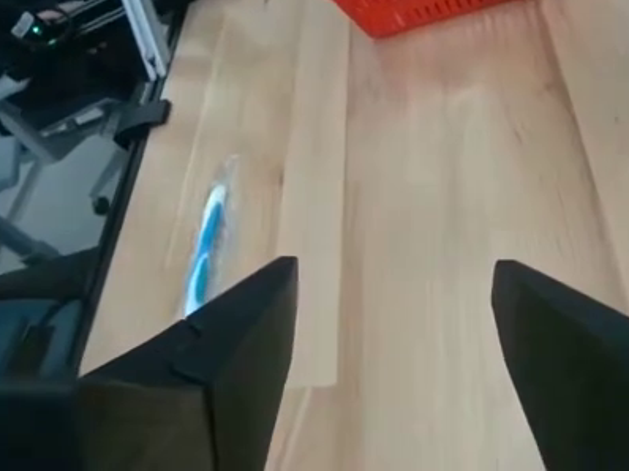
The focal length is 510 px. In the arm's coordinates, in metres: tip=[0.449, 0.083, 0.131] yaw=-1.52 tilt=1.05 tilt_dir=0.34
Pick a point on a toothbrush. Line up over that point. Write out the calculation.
Toothbrush: at (198, 280)
Spot straight below the gripper: (532, 408)
Error right in the picture: about -0.188 m
Error up in the picture: about 0.092 m
Picture right, in the arm's axes = (cos(yaw), sin(yaw)) = (cos(-1.52), sin(-1.52)) = (0.051, -0.999)
Picture up, in the arm's axes = (-sin(yaw), cos(yaw)) = (0.999, 0.051)
Move = error right * picture right + error up * picture up = -0.188 * (0.051, -0.999) + 0.092 * (0.999, 0.051) = (0.082, 0.193) m
Goal = tip + move = (0.449, 0.083) + (0.082, 0.193) = (0.531, 0.276) m
Distance to move = sqrt(0.082^2 + 0.193^2) = 0.210 m
Lined up before the move (within 0.02 m)? 0.210 >= 0.02, so no
